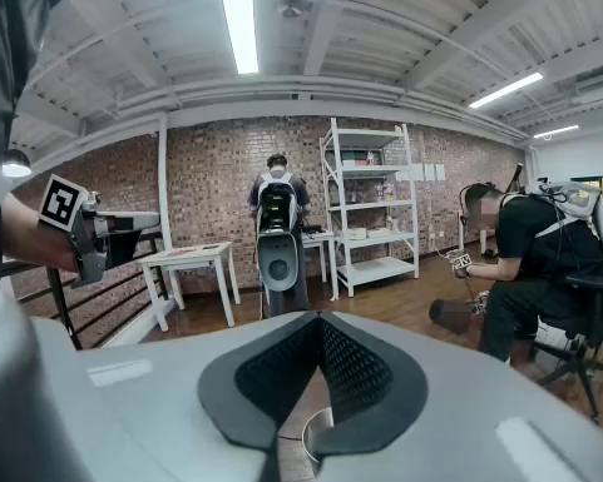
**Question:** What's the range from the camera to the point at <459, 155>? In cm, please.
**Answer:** 264.6 centimetres

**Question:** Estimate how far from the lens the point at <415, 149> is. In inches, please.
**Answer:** 100.2 inches

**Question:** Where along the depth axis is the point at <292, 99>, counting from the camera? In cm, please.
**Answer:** 224.9 centimetres

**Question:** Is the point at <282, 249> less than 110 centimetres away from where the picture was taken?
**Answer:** no

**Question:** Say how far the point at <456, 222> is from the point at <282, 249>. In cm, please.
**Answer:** 328.4 centimetres

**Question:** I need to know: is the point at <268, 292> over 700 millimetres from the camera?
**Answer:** yes

